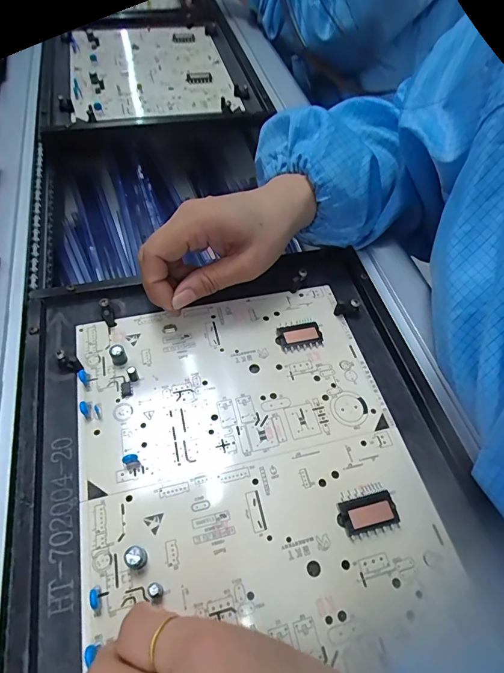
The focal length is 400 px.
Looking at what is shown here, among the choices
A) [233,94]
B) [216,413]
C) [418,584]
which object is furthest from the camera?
[233,94]

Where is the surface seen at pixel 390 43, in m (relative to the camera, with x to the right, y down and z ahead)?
(0.209, -0.445, 0.612)

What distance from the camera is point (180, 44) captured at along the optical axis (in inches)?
23.43

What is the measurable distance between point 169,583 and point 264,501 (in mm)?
67

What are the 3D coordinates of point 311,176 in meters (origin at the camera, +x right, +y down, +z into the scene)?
(0.044, -0.120, 0.302)

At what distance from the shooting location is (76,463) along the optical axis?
251 millimetres

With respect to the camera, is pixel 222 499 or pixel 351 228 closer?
pixel 222 499

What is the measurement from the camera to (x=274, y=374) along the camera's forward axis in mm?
296

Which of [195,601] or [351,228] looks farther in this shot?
[351,228]

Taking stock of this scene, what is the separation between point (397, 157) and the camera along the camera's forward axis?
349mm

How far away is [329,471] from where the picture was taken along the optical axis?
258 millimetres

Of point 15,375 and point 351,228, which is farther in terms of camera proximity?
point 351,228

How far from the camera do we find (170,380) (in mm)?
287

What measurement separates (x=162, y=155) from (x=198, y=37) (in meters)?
0.204

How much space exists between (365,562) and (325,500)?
39mm

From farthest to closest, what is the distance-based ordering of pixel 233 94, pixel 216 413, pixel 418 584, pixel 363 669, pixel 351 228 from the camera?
pixel 233 94
pixel 351 228
pixel 216 413
pixel 418 584
pixel 363 669

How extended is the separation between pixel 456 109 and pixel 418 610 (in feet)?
1.066

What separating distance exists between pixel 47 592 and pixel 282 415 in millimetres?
165

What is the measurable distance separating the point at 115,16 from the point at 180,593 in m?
0.845

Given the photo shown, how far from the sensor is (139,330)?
0.314 m

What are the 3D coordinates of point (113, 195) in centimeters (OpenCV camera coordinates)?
(-19.1, -19.4, 55.6)

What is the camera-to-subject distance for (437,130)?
294 millimetres

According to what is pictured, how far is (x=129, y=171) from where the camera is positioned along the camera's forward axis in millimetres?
562
